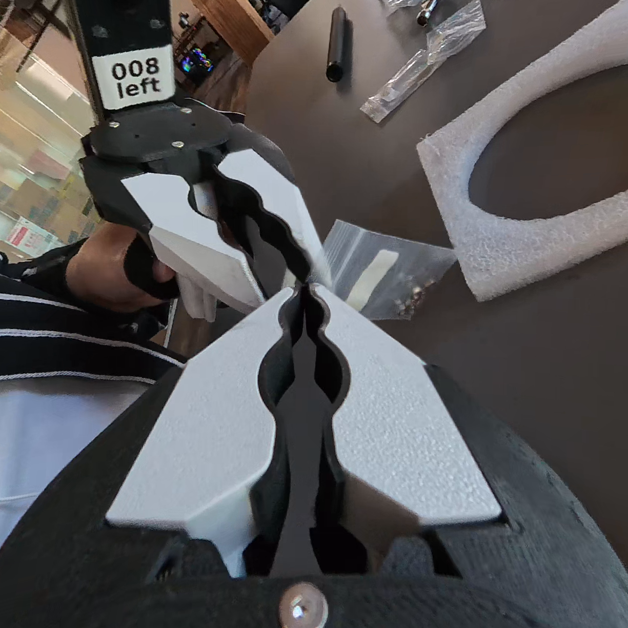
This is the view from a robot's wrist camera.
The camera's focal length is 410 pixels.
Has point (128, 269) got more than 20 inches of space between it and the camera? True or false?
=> false
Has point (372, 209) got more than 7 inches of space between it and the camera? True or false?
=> true
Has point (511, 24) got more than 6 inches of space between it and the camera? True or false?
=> true
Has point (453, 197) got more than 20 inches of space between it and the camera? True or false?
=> false
